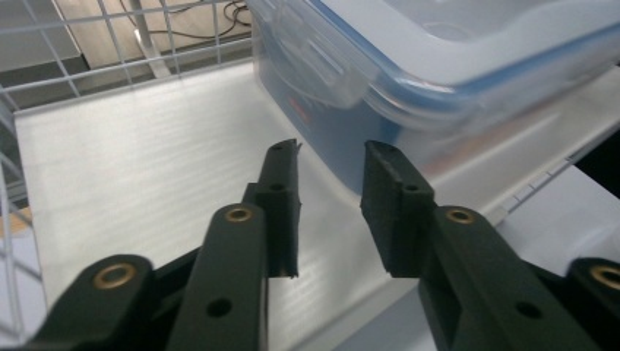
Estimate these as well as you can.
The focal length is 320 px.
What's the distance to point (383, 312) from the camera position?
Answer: I'd say 12.3 in.
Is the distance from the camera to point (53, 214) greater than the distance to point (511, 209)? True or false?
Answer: False
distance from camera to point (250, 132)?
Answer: 6.4 in.
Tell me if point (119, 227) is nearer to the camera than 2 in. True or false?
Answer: False
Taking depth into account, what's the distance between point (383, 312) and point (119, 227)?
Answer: Straight line: 10.3 in.
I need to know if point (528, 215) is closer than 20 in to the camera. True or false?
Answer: True
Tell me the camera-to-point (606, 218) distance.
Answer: Roughly 16.7 in.
